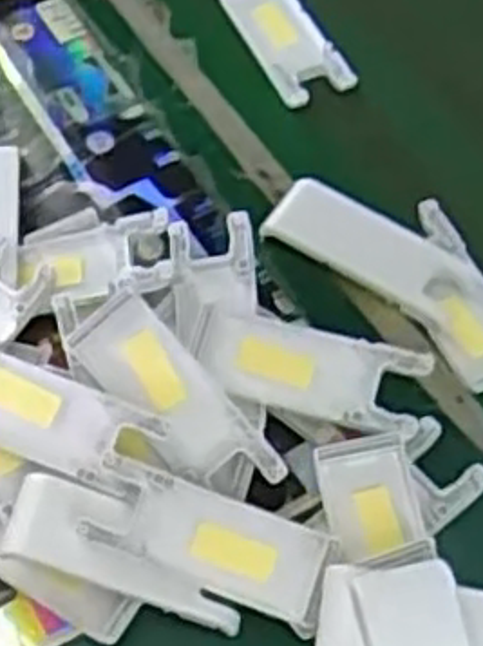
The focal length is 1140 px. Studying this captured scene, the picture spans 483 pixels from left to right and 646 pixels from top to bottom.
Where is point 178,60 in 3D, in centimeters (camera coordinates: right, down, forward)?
(-3.7, -15.0, 65.4)

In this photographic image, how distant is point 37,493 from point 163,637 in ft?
0.265

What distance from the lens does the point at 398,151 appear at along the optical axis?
3.051 ft

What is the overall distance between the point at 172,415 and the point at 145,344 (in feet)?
0.110

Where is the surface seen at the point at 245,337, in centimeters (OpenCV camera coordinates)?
(0.1, 0.7, 52.5)

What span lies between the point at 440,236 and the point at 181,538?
0.213m

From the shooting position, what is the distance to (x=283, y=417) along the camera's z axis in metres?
0.515

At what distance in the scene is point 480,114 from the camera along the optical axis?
3.029ft

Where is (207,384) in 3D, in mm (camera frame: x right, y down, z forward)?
(-15, 27, 501)

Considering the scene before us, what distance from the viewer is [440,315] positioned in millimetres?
565

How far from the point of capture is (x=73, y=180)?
23.89 inches

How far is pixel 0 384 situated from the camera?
1.622 ft

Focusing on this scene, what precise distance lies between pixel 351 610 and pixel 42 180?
29.1cm

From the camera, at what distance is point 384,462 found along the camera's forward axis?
1.609 feet

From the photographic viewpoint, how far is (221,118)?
0.630 m

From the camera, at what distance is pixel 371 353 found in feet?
1.683

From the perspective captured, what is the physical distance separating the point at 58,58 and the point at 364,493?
0.313m
